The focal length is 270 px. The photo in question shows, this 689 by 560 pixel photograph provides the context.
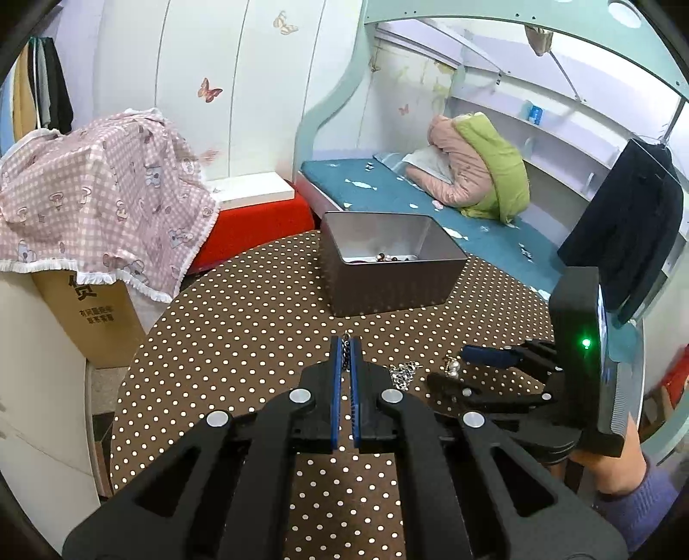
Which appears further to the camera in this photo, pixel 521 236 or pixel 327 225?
pixel 521 236

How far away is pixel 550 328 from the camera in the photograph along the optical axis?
11.58 inches

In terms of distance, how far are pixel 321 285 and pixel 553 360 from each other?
246mm

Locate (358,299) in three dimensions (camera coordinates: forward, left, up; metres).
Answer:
(0.252, -0.013, -0.021)

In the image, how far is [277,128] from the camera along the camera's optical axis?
1234 millimetres

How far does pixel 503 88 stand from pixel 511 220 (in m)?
0.956

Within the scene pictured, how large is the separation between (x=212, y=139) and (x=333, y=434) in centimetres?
143.0

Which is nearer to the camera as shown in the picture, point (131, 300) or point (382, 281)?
point (382, 281)

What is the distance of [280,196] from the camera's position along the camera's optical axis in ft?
3.903

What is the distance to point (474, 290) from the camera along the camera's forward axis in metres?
0.329

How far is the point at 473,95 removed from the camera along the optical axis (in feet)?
4.660

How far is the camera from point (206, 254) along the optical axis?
110.0 cm

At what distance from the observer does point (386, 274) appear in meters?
0.237

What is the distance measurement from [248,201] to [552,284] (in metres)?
1.439

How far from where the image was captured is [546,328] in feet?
0.957

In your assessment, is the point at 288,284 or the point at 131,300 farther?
the point at 131,300

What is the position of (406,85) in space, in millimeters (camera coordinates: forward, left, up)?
(1367, -406, 1264)
